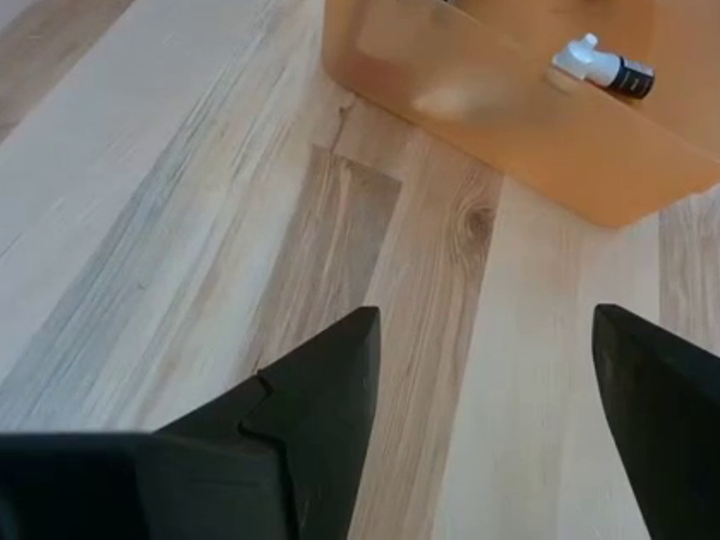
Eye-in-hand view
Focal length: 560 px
Does the small bottle near (618, 74) appear on the right-hand side relative to the gripper?
1. No
2. Yes
2
Find the offset of the translucent orange tray near (443, 60) from the fingertip point, expressed in the gripper frame.
1. left: 1.0 cm, up: 4.6 cm, forward: 12.9 cm
2. left: 1.0 cm, down: 4.6 cm, forward: 12.9 cm
1
Advance the TCP 9.2 cm along its approach direction: would it remain short of the small bottle near (618, 74)?
1. Yes
2. No
1
